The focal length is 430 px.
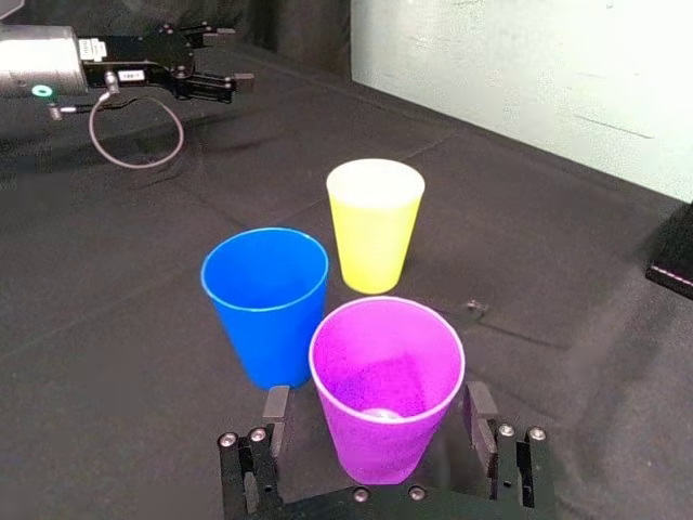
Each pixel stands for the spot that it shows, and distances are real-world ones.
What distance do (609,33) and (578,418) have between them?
0.620 metres

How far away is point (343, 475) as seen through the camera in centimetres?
21.7

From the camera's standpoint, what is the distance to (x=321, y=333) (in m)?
0.182

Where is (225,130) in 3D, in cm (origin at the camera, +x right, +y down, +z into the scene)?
(-15.7, -17.1, 53.3)

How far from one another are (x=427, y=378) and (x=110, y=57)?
0.389 m

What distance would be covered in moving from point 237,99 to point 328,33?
1.167ft

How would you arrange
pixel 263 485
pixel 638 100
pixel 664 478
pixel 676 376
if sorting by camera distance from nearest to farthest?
pixel 263 485
pixel 664 478
pixel 676 376
pixel 638 100

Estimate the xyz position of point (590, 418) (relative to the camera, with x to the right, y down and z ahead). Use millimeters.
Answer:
(137, 87, 241)

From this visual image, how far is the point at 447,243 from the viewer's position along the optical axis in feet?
1.191

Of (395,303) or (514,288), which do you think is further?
(514,288)

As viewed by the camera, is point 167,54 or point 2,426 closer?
point 2,426

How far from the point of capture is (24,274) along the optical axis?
0.329 m

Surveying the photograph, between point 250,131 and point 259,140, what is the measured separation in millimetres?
29

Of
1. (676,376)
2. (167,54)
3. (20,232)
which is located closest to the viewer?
(676,376)

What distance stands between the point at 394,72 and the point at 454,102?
0.573 ft

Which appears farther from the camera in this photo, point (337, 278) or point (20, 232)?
point (20, 232)

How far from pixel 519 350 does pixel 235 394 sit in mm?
181

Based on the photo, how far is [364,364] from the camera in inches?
8.61

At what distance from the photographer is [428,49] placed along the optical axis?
863 millimetres

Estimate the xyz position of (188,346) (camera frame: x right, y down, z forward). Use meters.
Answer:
(-0.106, 0.052, 0.278)

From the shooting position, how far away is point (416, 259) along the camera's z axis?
346 millimetres

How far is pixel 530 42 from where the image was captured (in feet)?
2.315

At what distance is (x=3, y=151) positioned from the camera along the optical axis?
1.586 ft
